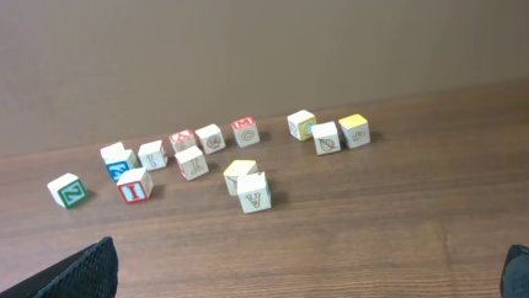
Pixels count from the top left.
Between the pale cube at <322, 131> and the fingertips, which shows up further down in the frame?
The fingertips.
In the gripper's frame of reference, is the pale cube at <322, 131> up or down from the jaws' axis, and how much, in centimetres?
Down: 15.7 cm.
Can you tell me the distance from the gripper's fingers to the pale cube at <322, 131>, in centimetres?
41.6 cm.
